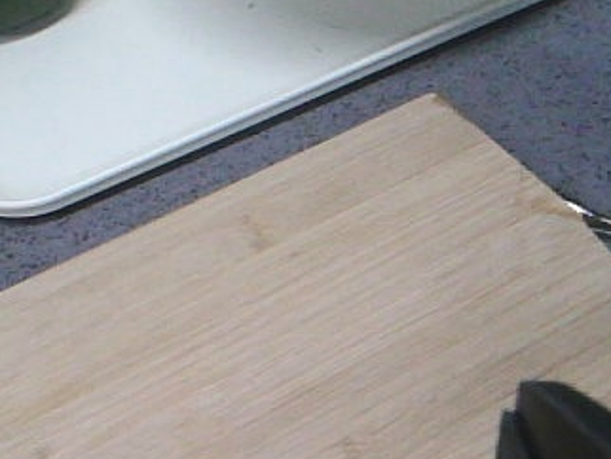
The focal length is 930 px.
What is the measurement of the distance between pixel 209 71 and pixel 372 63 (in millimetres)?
71

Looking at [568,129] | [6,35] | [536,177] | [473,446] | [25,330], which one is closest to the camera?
[473,446]

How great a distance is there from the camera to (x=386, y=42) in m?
0.41

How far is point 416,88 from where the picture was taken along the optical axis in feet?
1.31

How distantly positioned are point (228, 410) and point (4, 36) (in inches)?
9.35

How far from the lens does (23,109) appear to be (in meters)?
0.40

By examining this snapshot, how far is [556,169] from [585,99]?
42 millimetres

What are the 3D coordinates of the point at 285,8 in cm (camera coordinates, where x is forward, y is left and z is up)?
(43.4, 0.9, 10.2)

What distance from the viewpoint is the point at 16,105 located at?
1.301ft

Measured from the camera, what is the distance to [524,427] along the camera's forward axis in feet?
0.35

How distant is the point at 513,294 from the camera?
1.008 feet

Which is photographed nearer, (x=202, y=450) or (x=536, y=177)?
(x=202, y=450)

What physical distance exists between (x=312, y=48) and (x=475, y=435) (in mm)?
201

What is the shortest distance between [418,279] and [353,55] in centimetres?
13.4

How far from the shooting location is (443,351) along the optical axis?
0.29 m

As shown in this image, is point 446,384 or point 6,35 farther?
point 6,35

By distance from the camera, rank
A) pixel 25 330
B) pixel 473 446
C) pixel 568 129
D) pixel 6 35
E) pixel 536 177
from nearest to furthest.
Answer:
1. pixel 473 446
2. pixel 25 330
3. pixel 536 177
4. pixel 568 129
5. pixel 6 35

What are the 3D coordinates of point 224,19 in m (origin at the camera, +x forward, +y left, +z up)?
(0.431, 0.037, 0.097)

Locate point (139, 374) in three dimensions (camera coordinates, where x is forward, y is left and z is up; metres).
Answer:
(0.290, 0.052, -0.046)

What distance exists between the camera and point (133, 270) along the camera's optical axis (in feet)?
1.04

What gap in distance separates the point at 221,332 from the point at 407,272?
0.213 feet

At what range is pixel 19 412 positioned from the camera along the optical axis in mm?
281
